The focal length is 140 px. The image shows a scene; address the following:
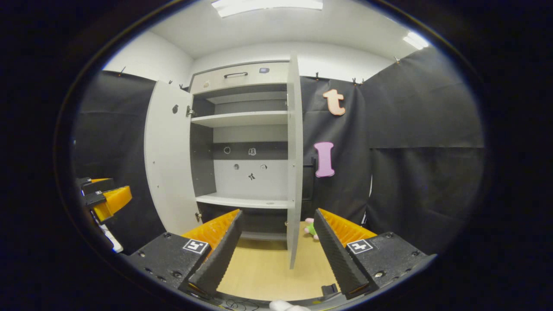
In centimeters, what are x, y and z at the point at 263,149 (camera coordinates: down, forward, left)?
(-7.1, 88.7, 8.7)

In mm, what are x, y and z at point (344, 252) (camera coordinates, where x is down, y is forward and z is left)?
(71, 63, -45)

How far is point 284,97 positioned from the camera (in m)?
0.752

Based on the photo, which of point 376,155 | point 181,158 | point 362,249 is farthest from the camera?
point 376,155

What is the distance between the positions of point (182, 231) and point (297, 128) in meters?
0.700

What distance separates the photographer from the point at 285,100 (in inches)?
31.79

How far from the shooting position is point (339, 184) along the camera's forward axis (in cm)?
110.2

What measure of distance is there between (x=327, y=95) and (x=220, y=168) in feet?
3.707

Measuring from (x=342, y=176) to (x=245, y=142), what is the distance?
33.48 inches

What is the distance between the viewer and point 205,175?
771 mm

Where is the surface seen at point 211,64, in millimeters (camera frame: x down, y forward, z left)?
(-1370, 1215, 839)

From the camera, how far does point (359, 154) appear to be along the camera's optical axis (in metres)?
1.067

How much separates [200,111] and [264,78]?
411 mm

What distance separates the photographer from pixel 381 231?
2.605 ft

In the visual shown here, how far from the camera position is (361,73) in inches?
41.54

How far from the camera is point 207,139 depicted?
78.8 cm

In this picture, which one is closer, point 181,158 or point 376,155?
point 181,158

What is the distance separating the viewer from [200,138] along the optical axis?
0.702m

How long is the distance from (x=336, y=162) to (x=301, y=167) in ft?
2.994

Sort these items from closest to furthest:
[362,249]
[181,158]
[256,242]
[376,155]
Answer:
[362,249] < [181,158] < [256,242] < [376,155]

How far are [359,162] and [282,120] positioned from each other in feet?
2.717

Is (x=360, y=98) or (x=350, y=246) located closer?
(x=350, y=246)

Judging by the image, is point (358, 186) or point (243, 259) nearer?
point (243, 259)
